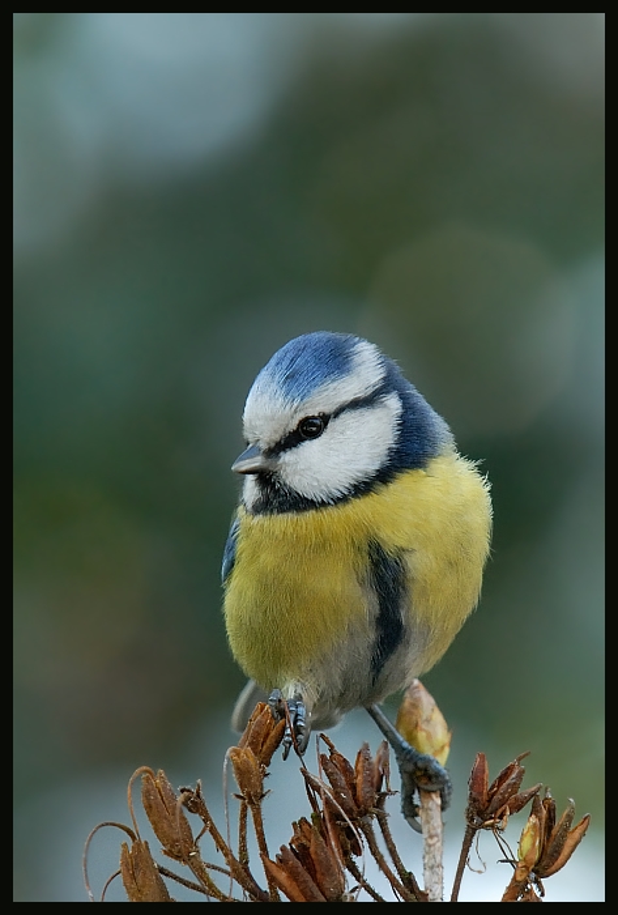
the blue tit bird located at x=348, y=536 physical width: 4.8 cm
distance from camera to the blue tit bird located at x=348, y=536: 30.1 cm
